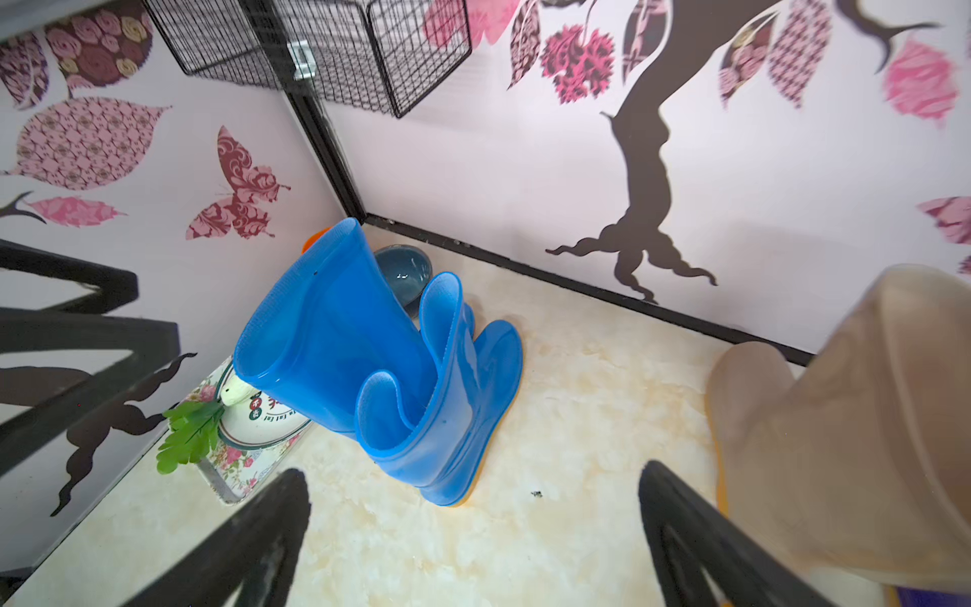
[request] Which direction, left or right, would the beige boot at x=844, y=447 need to go to end up on the other side of the blue rain boot at x=328, y=330 as seen by the camera?
1: left
2: right
[reply] 1
[request] If the robot grabbed at the view's centre and missed the blue rain boot at x=328, y=330, which way should the next attempt move, left or right?
1: left
2: right
[reply] 1
[request] If the image were flipped top to bottom before planning, on which side, left or right, would the beige boot at x=844, y=447 appear?
1: left
2: right
[reply] 2
